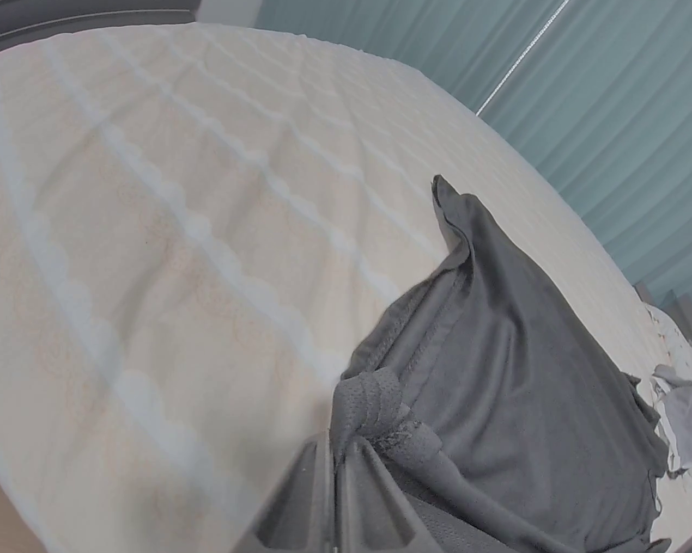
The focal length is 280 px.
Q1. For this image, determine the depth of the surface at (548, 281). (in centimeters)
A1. about 30.7 centimeters

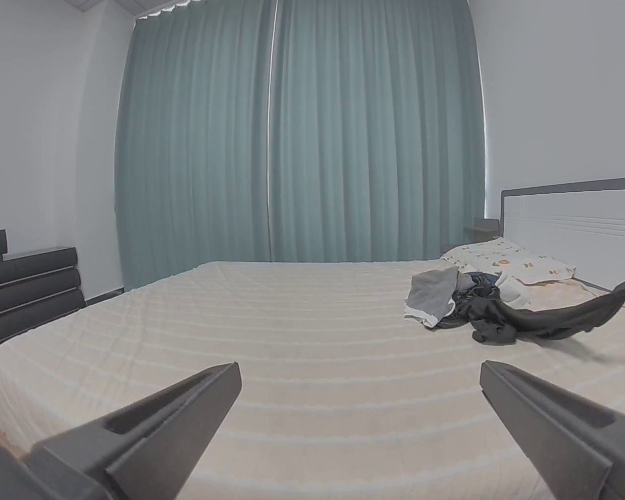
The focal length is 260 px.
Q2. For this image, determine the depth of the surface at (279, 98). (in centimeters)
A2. about 190.0 centimeters

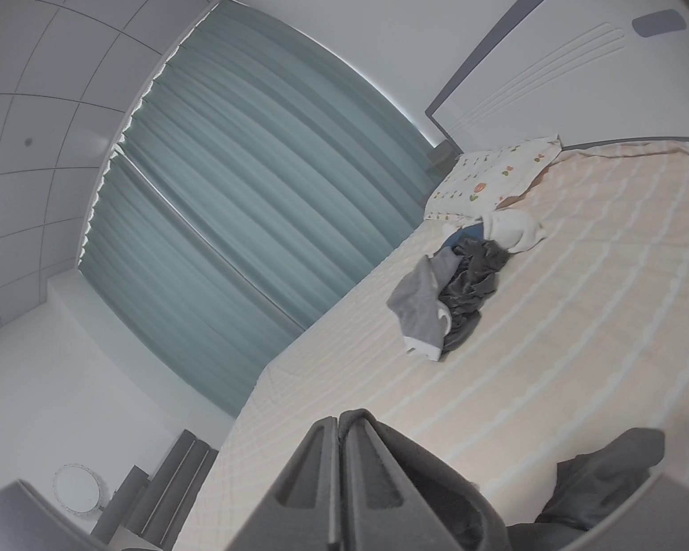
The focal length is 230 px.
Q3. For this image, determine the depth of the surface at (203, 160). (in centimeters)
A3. about 154.7 centimeters

